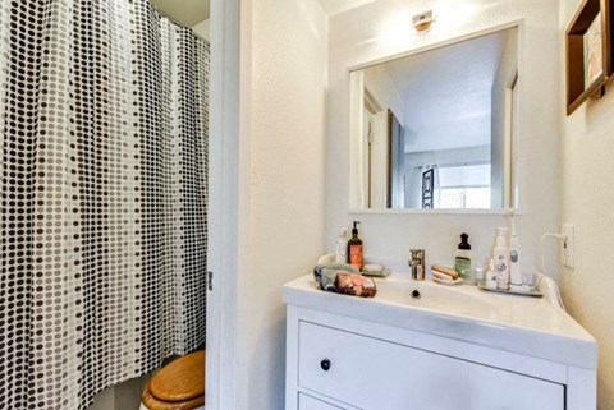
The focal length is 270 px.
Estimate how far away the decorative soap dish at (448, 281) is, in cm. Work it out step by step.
Edges: (432, 279), (462, 282)
Real size: about 11.1 cm
Size in pixels = sqrt((462 - 432)^2 + (282 - 279)^2) = 30 px
Depth = focal length * real size / size in pixels = 270 * 11.1 / 30 = 99.9 cm
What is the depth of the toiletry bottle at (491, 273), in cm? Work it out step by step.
Edges: (490, 259), (491, 289)
Real size: about 10.4 cm
Size in pixels = sqrt((491 - 490)^2 + (289 - 259)^2) = 30 px
Depth = focal length * real size / size in pixels = 270 * 10.4 / 30 = 93.6 cm
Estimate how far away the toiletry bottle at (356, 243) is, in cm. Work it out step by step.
Edges: (358, 221), (358, 269)
Real size: about 21.7 cm
Size in pixels = 269 - 221 = 48 px
Depth = focal length * real size / size in pixels = 270 * 21.7 / 48 = 122.1 cm
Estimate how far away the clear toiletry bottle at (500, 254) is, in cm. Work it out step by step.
Edges: (500, 227), (502, 289)
Real size: about 21.3 cm
Size in pixels = sqrt((502 - 500)^2 + (289 - 227)^2) = 62 px
Depth = focal length * real size / size in pixels = 270 * 21.3 / 62 = 92.8 cm
